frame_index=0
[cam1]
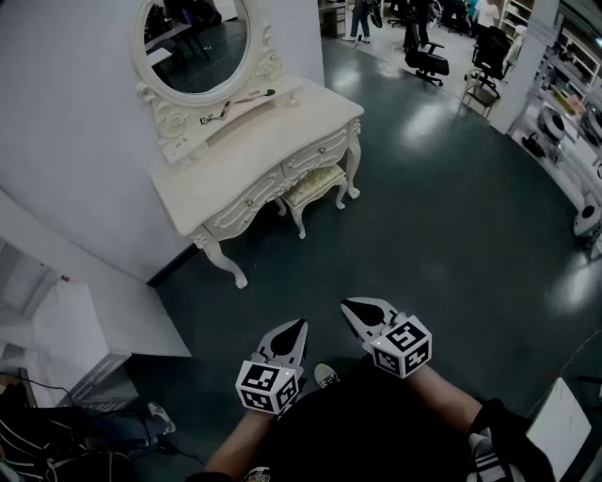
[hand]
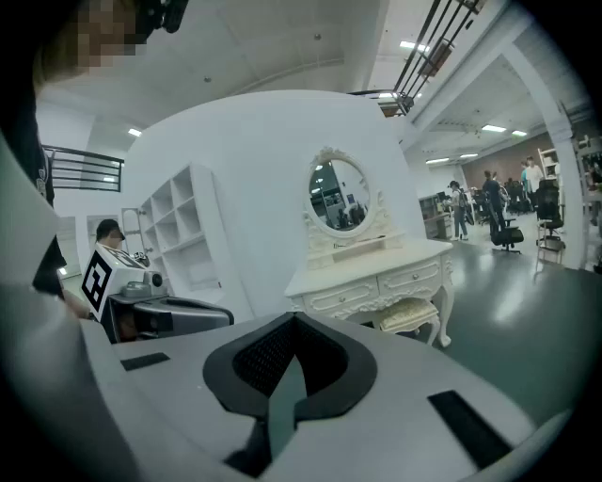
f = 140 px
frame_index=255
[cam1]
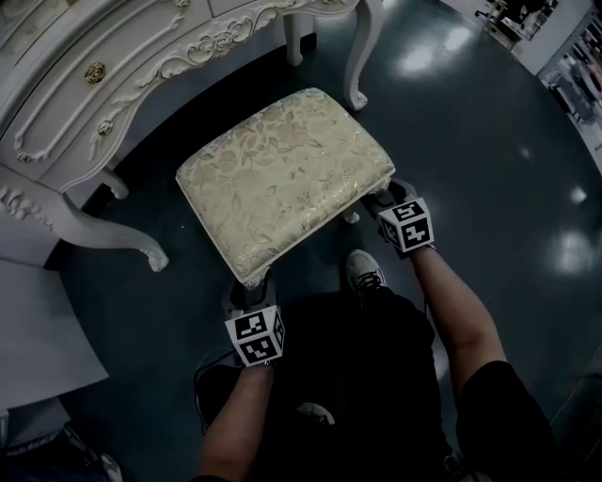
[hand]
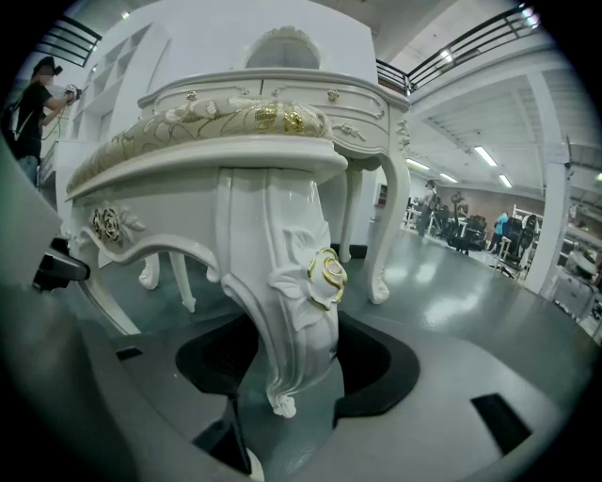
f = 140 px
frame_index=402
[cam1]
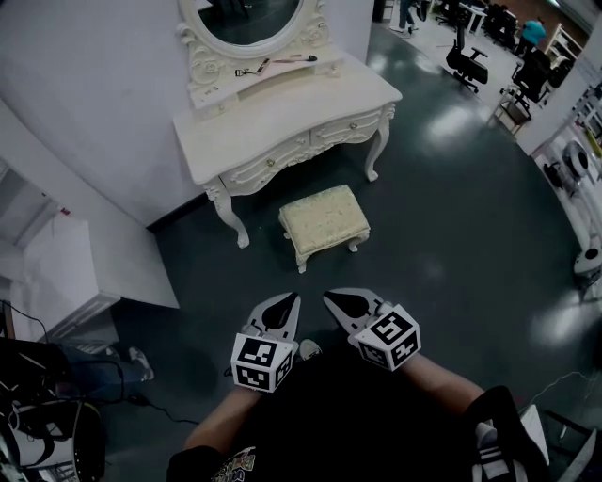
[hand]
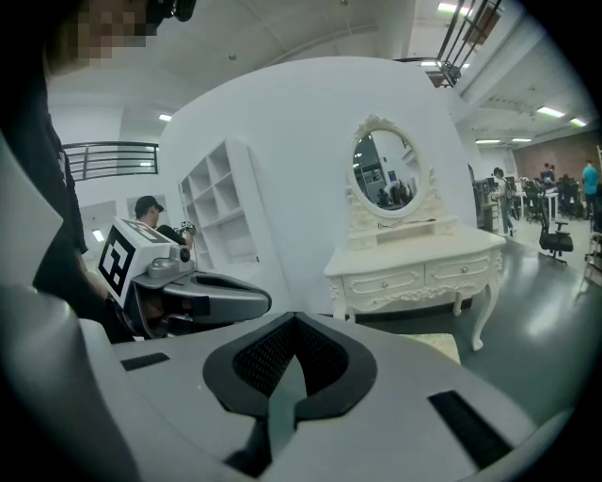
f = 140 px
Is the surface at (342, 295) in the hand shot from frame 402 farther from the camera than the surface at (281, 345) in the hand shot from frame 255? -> Yes
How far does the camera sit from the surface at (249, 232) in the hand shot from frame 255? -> 7.0 cm
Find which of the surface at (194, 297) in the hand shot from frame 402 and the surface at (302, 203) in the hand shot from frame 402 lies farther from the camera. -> The surface at (302, 203) in the hand shot from frame 402
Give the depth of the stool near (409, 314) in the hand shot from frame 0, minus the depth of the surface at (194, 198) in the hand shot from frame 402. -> -57.1 cm
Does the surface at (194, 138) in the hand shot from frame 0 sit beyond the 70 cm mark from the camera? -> Yes
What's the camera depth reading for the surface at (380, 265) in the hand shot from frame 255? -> 43.6 cm
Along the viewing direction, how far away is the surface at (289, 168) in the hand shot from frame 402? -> 101.7 cm
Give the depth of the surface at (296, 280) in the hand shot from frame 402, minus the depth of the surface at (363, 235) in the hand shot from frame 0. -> 25.5 cm
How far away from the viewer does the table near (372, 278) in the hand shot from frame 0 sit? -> 66.2 cm
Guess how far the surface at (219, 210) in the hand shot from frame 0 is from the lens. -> 117.5 cm
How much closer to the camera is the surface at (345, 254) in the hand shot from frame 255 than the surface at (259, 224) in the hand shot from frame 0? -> 37.2 cm
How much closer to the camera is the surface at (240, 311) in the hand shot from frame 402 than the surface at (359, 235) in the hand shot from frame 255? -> 72.1 cm
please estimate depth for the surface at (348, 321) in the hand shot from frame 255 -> 6.5 cm
